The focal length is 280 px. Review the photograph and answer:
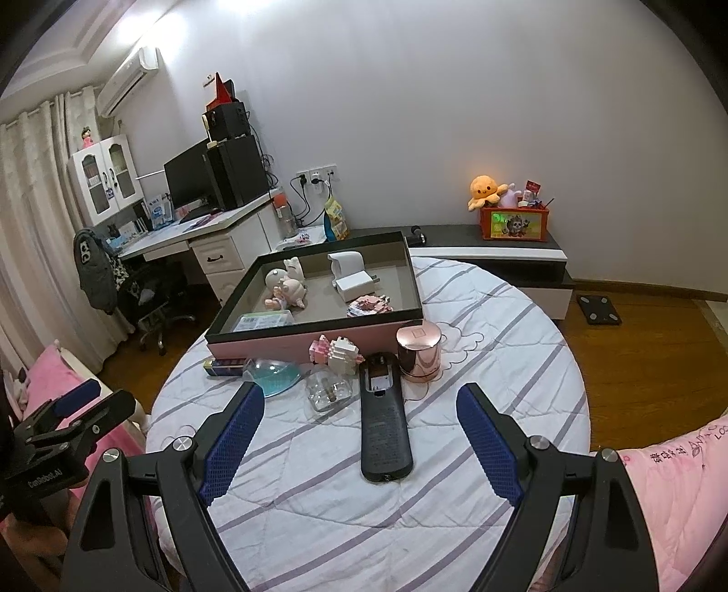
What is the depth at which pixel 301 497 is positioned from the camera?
7.91 inches

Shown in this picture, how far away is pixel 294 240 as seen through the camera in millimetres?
1369

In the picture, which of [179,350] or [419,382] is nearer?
[419,382]

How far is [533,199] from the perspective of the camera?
1.089m

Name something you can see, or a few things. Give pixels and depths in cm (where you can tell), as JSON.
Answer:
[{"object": "blue heart dish", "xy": [273, 372], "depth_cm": 31.0}, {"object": "clear bottle", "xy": [329, 392]}, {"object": "orange plush", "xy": [487, 191], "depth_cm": 106.7}, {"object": "rose-gold cup", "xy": [419, 353], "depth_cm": 25.9}, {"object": "black remote", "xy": [385, 424], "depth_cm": 24.0}]

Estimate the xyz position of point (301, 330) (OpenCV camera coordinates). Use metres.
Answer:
(-0.063, 0.021, 0.310)

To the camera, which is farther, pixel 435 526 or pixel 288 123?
pixel 288 123

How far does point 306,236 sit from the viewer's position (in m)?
1.394

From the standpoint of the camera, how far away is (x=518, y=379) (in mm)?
250

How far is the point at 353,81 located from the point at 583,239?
1475mm

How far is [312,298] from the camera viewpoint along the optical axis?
448 millimetres

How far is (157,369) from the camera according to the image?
1.514 metres

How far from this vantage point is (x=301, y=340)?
1.040 feet

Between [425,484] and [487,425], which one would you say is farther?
[425,484]

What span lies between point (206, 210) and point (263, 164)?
17.58 inches

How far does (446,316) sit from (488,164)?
1185mm

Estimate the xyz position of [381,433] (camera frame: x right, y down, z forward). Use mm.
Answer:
(20, 108, 234)

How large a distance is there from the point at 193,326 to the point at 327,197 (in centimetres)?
134.2
